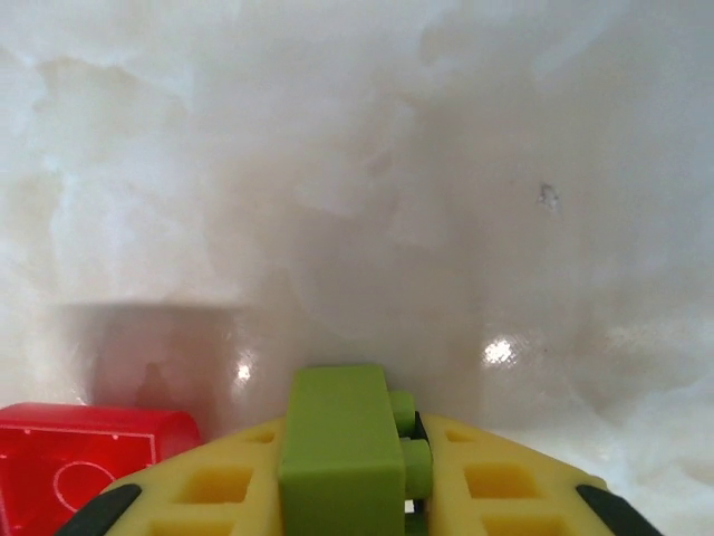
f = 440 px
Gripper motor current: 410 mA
Give the 3D distance separating the lime green lego at pixel (335, 430) and the spot at pixel (560, 155). Round it.
Answer: Approx. 0.07 meters
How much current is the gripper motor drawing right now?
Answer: 410 mA
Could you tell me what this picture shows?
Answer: A yellow gripper with dark tips holds a green toy brick above a glossy, pale surface, with a red hollow plastic object at the lower left.
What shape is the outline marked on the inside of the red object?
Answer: A circle
What's the spatial distance between the point at pixel (67, 457) and the spot at pixel (417, 214)? Round it.
Answer: Approx. 0.08 meters
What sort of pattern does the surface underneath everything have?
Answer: It has a cloudy, marble-like pattern in pale grey, white and beige.
